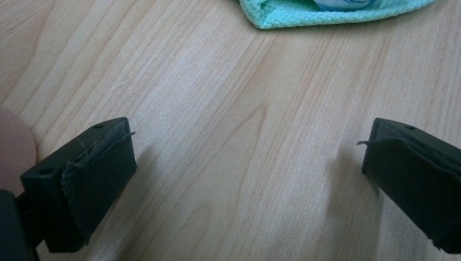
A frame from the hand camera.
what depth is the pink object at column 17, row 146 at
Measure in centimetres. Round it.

9 centimeters

